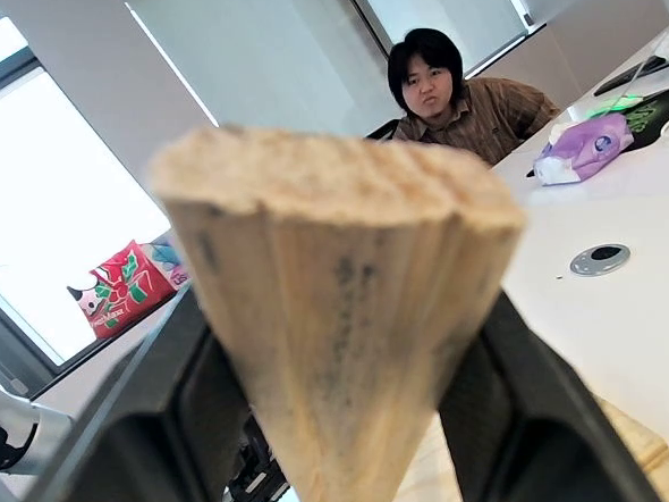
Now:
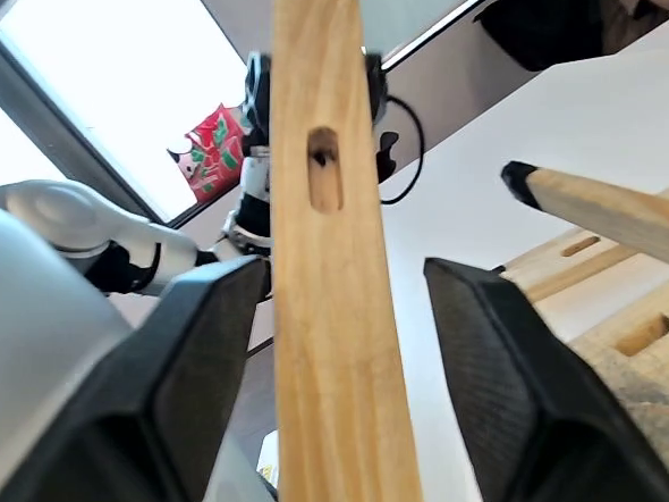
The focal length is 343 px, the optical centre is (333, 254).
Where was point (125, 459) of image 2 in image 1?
on the gripper
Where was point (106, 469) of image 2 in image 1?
on the gripper
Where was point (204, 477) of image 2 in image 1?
on the gripper
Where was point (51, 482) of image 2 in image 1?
on the gripper
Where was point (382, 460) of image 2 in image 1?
out of view
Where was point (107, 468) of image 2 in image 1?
on the gripper
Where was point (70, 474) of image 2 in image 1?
on the gripper
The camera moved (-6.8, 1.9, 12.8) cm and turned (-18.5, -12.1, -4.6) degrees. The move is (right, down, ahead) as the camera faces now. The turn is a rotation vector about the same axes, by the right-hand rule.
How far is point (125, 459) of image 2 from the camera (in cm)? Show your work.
In image 1: it moves with the camera, so can't triangulate
Depth by eye ~ 5.3 cm
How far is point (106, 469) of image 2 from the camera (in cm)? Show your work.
In image 1: it moves with the camera, so can't triangulate
Depth by eye ~ 5.0 cm
